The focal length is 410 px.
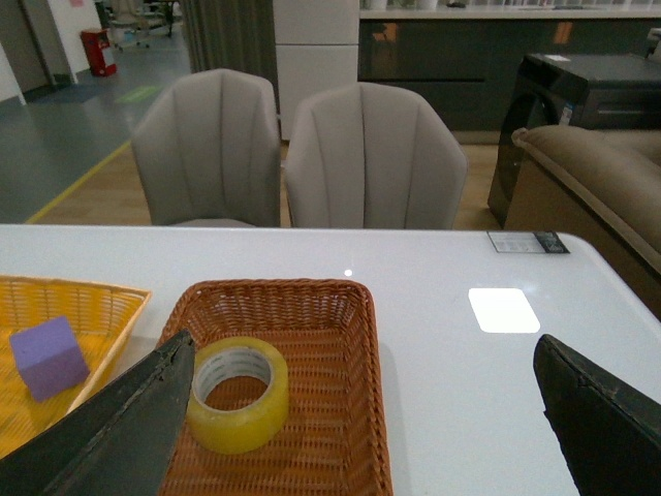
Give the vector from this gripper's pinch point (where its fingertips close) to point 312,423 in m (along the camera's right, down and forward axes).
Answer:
(-0.028, 0.160, 0.340)

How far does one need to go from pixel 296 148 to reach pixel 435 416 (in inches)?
26.71

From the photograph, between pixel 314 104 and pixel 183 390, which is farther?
pixel 314 104

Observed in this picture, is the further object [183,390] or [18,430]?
[18,430]

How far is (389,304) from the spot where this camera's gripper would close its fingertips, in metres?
0.537

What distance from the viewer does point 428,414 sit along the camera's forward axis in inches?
18.38

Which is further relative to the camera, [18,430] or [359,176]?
[359,176]

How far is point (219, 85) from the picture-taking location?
3.693ft

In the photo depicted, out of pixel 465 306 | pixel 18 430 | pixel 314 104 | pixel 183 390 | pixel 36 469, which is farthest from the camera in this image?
pixel 314 104

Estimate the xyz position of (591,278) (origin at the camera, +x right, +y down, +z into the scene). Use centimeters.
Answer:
(45.1, 4.4, 70.7)

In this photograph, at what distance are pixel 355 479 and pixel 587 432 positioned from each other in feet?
1.111

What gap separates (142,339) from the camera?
1.803 feet

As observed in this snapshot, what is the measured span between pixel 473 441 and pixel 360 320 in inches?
7.04

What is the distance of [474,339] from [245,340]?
1.046ft

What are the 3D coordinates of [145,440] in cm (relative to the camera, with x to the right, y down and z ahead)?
(-3.5, 3.6, 7.8)

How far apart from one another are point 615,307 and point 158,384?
0.747 metres

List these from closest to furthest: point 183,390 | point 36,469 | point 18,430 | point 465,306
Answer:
point 36,469
point 183,390
point 18,430
point 465,306

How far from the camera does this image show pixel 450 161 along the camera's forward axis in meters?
0.993

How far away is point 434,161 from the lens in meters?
1.005

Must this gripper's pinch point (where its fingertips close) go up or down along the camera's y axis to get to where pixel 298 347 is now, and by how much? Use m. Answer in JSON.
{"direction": "down", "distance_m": 0.098}

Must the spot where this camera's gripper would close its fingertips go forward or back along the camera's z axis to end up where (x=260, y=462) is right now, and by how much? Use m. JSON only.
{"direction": "forward", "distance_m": 0.306}

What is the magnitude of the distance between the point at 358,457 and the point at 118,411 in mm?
357

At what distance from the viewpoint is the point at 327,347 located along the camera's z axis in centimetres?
52.5

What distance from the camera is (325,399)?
464 millimetres

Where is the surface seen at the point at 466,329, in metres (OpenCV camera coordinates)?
(0.195, 0.110, 0.592)

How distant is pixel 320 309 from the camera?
539 millimetres

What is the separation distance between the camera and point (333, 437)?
16.88 inches
